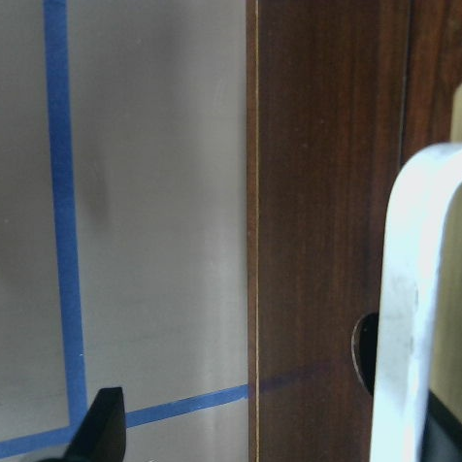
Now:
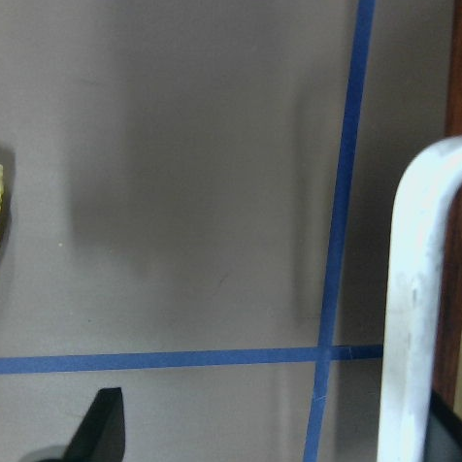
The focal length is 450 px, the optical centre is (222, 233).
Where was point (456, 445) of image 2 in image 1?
on the gripper
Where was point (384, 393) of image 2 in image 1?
moved
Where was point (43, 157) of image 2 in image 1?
out of view
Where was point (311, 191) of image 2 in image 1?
[23, 250]
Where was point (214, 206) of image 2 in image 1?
out of view
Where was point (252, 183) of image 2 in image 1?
out of view
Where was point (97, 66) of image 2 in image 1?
out of view
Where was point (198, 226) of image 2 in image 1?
out of view
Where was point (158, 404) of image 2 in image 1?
out of view
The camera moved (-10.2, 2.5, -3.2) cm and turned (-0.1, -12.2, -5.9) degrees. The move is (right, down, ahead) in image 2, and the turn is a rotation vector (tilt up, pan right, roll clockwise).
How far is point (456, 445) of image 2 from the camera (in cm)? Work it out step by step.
Same point in image 1: it moves with the camera, so can't triangulate
Depth ≈ 11.0 cm
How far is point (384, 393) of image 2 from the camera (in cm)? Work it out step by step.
Same point in image 1: it moved, so can't triangulate
Depth ≈ 15.1 cm
